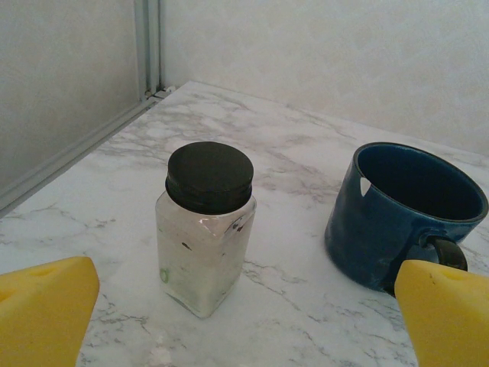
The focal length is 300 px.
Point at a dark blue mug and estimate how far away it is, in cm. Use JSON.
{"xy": [425, 223], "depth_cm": 17.4}
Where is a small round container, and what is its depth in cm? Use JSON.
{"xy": [206, 206], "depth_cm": 13.7}
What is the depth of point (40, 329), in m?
0.071
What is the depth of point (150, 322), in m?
0.186
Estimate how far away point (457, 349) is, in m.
0.069
